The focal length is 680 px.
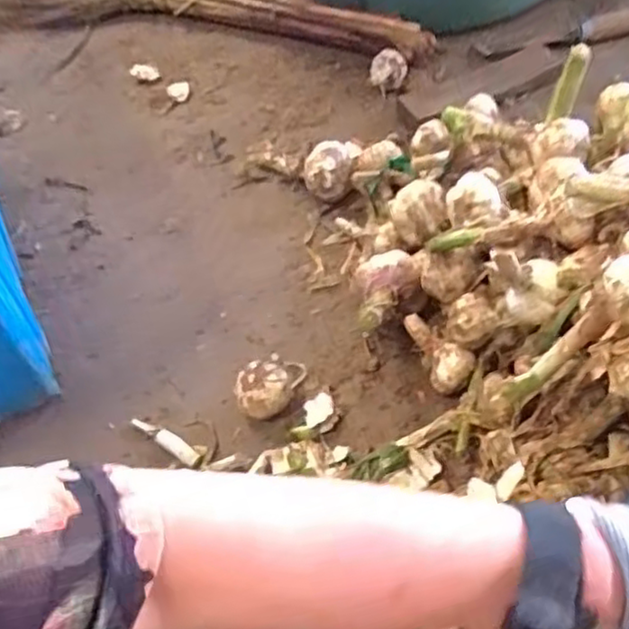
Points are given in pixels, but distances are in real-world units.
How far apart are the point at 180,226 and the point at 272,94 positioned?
277 millimetres

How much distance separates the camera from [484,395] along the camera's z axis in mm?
581

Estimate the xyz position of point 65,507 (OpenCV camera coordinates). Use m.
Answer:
(-0.079, 0.063, 0.216)

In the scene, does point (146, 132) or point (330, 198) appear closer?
point (330, 198)

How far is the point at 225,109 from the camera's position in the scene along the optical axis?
0.982 metres

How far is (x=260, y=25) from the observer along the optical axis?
1.079 m

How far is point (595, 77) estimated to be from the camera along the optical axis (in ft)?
3.031

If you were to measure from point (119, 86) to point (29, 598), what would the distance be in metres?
0.939

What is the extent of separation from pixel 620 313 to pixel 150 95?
0.754m

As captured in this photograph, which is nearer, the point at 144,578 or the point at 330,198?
the point at 144,578

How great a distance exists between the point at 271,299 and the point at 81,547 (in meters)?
0.532

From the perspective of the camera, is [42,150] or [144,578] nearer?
[144,578]

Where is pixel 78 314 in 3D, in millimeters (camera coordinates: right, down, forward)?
(-251, 9, 772)

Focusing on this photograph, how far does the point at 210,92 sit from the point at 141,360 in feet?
1.472

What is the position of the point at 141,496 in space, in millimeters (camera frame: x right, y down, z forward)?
(-61, 65, 236)

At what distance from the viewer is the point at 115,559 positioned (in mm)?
218

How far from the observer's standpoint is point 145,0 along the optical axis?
1151 mm

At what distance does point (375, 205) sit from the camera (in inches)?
30.75

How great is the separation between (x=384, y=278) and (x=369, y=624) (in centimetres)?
43.0

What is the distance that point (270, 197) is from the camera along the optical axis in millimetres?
852

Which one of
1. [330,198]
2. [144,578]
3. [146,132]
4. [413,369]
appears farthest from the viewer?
[146,132]

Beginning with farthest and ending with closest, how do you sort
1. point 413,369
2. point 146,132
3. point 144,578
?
point 146,132, point 413,369, point 144,578

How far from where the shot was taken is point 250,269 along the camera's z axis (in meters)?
0.769
